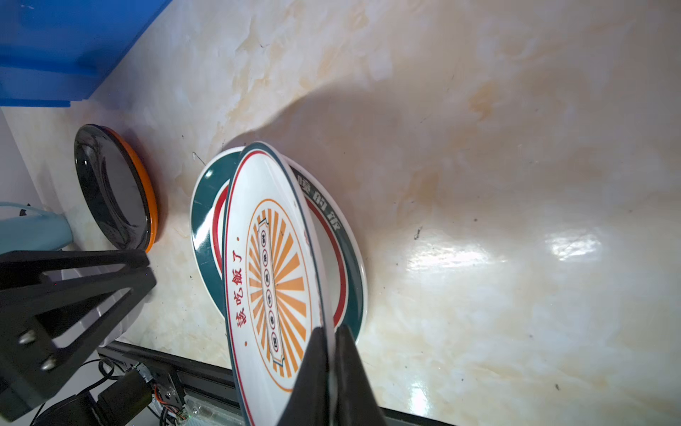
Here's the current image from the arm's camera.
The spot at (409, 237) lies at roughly fifteen centimetres from the camera.
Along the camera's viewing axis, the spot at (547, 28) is ten centimetres out.
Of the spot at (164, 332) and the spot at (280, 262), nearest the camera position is the spot at (280, 262).
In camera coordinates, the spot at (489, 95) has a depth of eleven centimetres.
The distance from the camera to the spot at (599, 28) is nine centimetres.
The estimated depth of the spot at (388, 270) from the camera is sixteen centimetres.
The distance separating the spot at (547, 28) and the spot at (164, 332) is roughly fifty-one centimetres.
